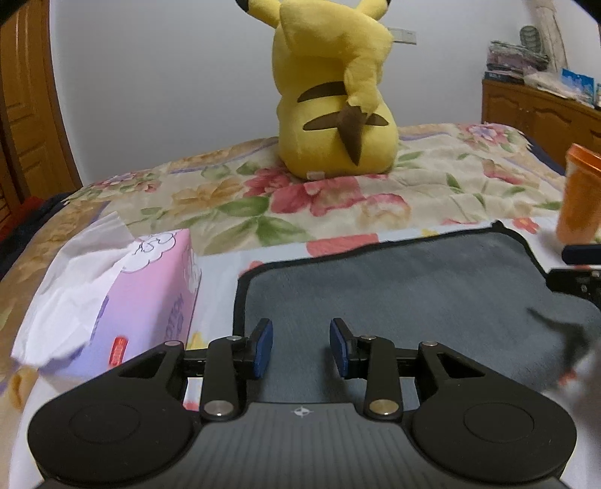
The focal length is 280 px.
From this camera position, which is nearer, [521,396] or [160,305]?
[521,396]

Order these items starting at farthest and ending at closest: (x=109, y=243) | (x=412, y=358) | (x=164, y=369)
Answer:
(x=109, y=243)
(x=412, y=358)
(x=164, y=369)

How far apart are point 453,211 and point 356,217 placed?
0.493ft

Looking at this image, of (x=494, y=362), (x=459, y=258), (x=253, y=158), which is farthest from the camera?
(x=253, y=158)

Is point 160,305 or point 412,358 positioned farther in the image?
point 160,305

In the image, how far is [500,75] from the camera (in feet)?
3.540

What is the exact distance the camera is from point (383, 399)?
6.3cm

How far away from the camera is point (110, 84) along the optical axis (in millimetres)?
1008

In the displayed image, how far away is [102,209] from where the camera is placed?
462 millimetres

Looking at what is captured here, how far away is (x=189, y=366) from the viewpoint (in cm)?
9.0

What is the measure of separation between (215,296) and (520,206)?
481 mm

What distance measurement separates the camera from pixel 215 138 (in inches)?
52.66

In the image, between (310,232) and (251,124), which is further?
(251,124)

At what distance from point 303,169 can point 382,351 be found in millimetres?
433

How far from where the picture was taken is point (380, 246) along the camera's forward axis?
0.872ft

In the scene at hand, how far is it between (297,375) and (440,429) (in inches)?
4.65

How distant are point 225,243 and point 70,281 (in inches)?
8.46

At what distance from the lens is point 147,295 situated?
16.2 cm

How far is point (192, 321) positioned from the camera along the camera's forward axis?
218 mm

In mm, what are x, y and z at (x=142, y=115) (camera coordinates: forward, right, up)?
(1170, -870, 779)

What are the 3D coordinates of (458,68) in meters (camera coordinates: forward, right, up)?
(1.200, 0.937, 1.163)

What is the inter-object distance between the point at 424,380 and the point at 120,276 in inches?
7.70

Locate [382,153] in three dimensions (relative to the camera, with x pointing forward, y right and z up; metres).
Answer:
(0.455, 0.138, 0.188)
